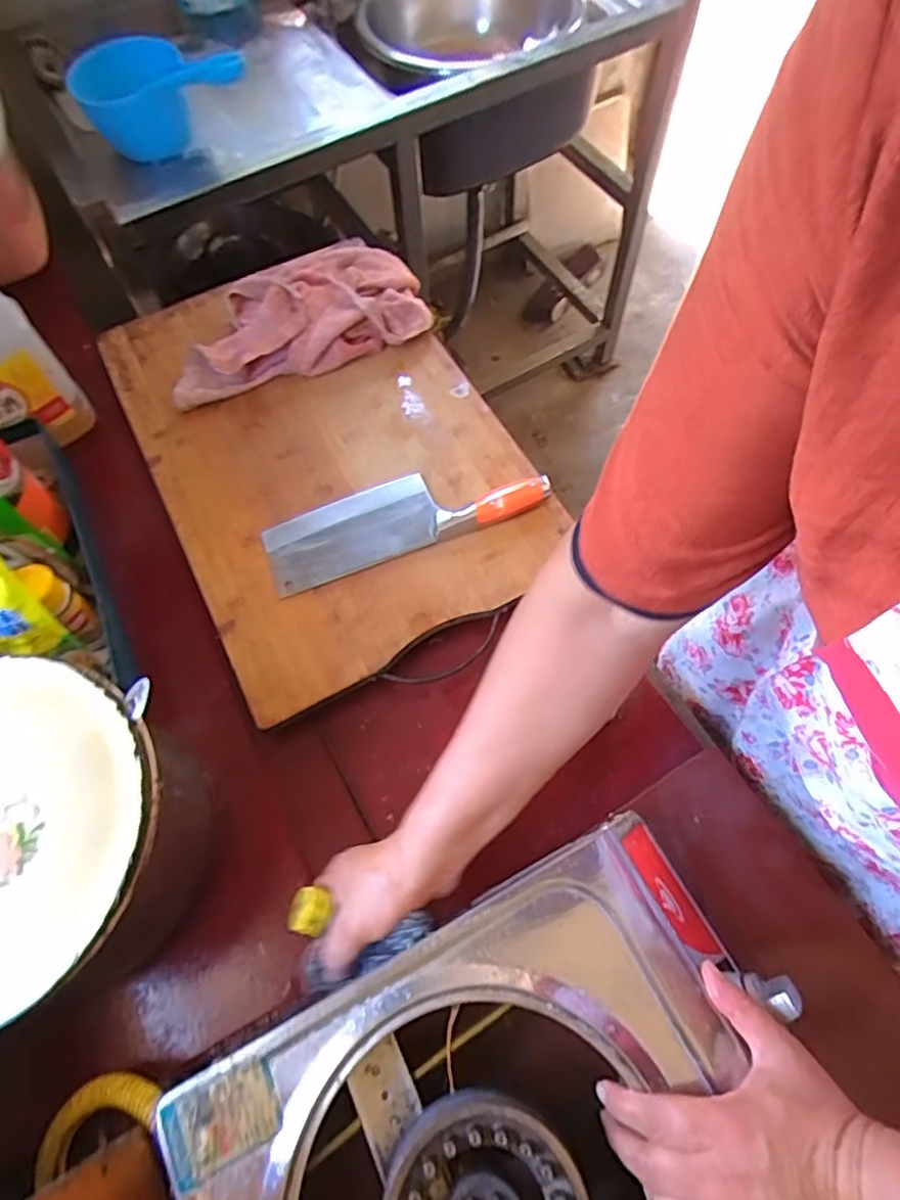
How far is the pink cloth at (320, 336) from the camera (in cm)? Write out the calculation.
Edge pixels: (172, 393), (426, 303)
Actual size ≈ 32.5 cm
Size in the image = √((426 - 172)² + (393 - 303)²) = 269 px
Focal length ≈ 630 px
Depth = focal length · actual size / size in the image = 630 · 32.5 / 269 = 76.1 cm
